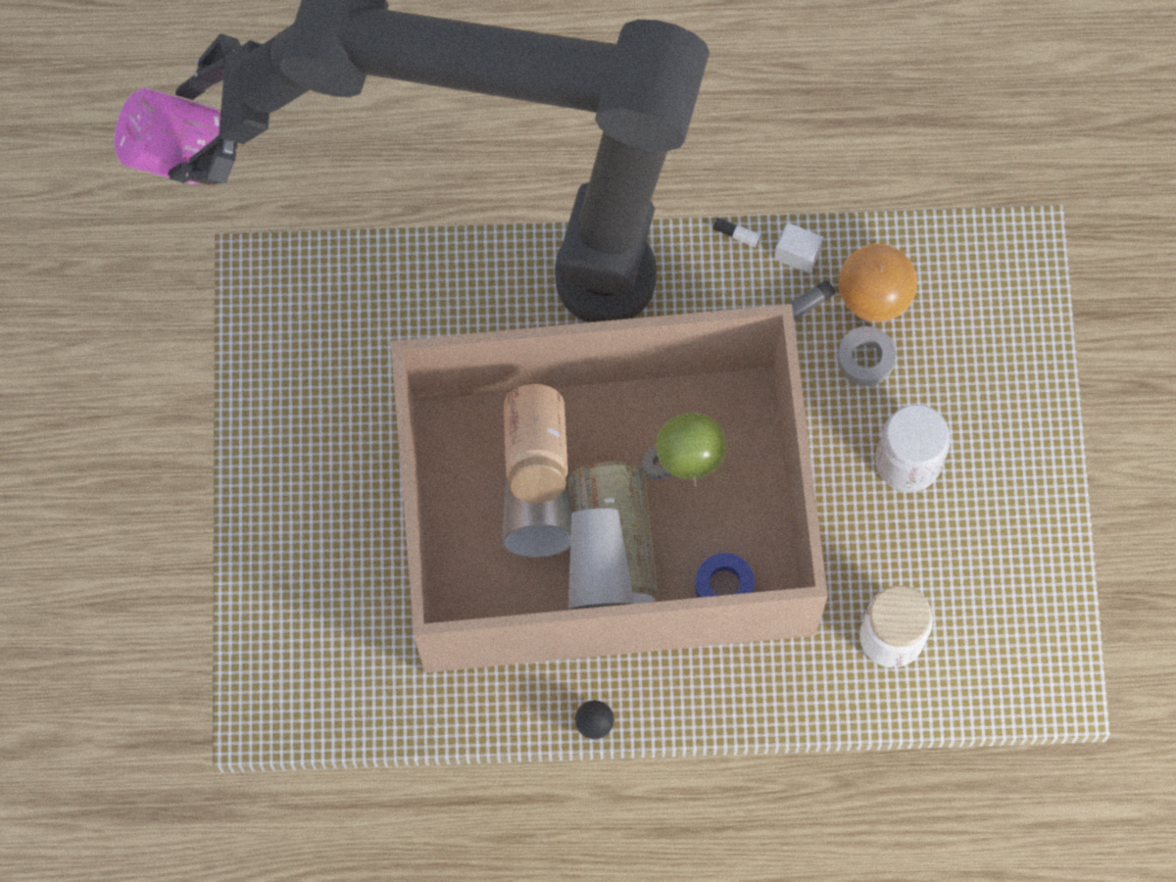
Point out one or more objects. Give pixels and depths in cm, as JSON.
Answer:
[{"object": "ball", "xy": [594, 719], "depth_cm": 286.8}]

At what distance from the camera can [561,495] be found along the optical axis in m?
2.90

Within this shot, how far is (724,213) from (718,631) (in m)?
1.24

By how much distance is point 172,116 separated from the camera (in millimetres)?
2938

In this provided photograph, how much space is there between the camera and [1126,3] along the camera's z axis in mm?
4091

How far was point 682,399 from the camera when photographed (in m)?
3.00

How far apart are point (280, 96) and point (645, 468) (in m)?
0.53

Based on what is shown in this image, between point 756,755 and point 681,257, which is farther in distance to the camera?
point 756,755

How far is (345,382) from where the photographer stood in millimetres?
3014

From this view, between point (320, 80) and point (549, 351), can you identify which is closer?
point (320, 80)

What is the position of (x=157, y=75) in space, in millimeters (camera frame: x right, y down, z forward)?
(-610, -517, 4068)

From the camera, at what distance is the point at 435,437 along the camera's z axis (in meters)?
2.99

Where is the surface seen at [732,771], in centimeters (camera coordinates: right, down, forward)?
(19.0, 43.5, 377.5)

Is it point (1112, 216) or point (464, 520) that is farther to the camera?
point (1112, 216)

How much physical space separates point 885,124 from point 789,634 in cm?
131.1

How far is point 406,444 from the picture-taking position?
2816mm

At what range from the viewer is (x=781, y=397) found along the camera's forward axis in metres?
2.95

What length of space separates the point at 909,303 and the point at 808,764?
97.1 cm
